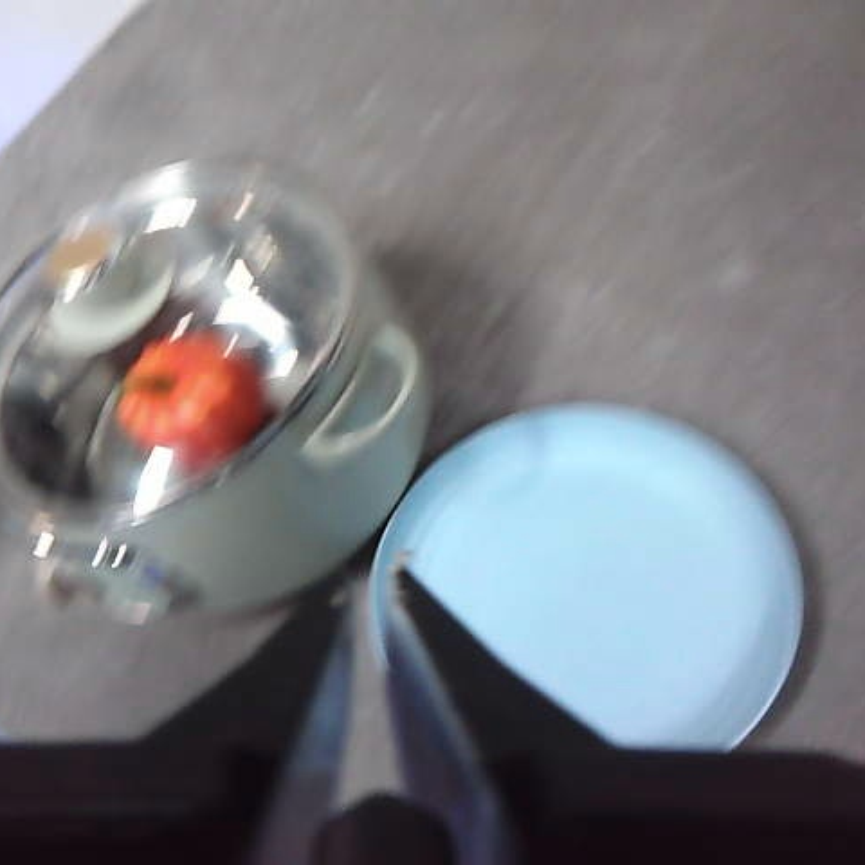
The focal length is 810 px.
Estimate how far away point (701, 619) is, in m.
0.383
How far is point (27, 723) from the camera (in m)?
0.483
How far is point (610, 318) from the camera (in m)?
0.493
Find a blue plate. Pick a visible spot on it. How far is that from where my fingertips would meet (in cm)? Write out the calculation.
Where the fingertips would meet: at (370, 586), depth ≈ 13.4 cm
Blue plate: at (606, 548), depth ≈ 41.7 cm
Forward = object depth − fingertip depth = 41.7 − 13.4 = 28.3 cm
Right of the fingertips ≈ 12.1 cm
Down from the fingertips ≈ 3.5 cm
Straight-line distance = √(forward² + right² + down²) = √(28.3² + 12.1² + 3.5²) = 31.0 cm
